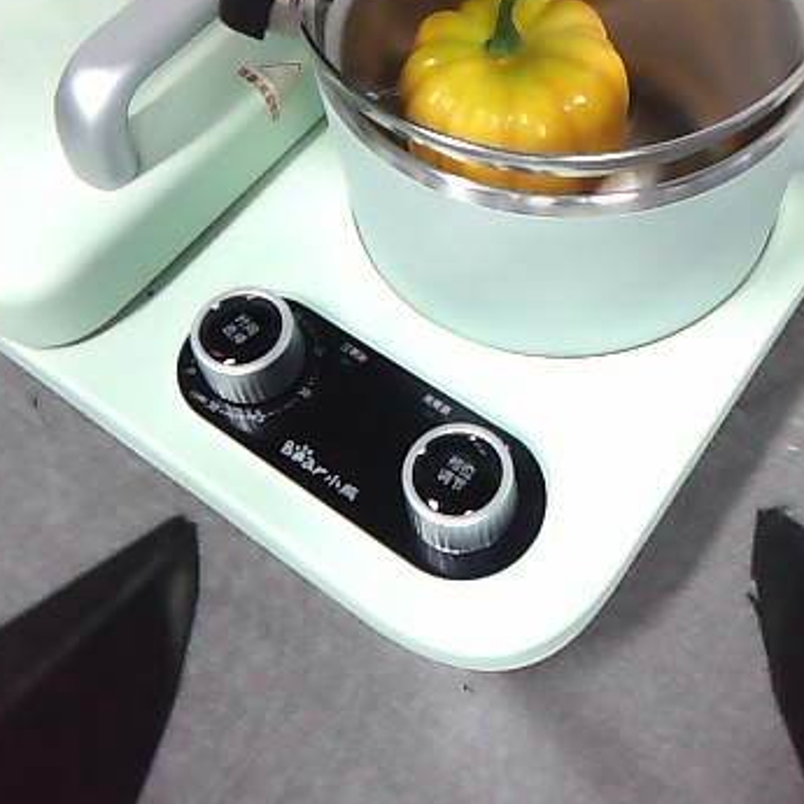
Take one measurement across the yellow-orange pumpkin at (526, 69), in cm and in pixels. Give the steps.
Real size ≈ 7.4 cm
Opposite edges: (404, 69), (623, 69)
Apparent size = 623 - 404 = 219 px
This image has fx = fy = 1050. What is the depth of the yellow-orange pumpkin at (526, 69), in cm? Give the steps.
Distance = focal length · real size / apparent size = 1050 · 7.4 / 219 = 35.5 cm
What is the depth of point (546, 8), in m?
0.361
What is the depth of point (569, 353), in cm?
34.4
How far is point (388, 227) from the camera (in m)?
0.328
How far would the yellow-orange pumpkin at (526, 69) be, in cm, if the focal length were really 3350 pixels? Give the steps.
Distance = focal length · real size / apparent size = 3350 · 7.4 / 219 = 113.2 cm
